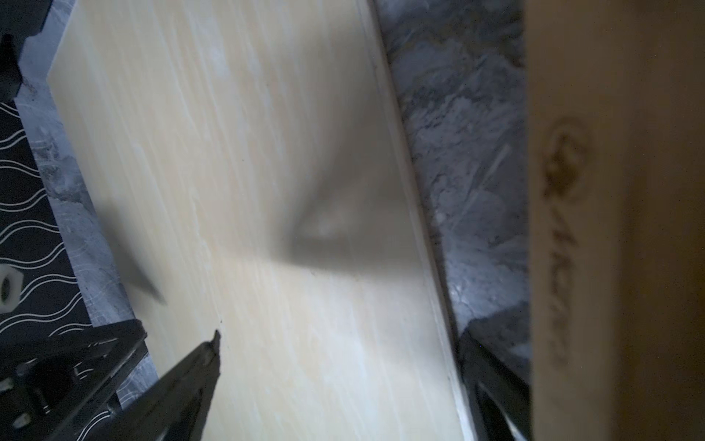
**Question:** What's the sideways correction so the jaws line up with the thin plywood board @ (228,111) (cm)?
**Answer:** I'd say 5.3 cm left.

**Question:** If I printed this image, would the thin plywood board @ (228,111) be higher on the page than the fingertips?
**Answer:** Yes.

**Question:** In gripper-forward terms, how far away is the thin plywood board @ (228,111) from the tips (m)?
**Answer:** About 0.060 m.

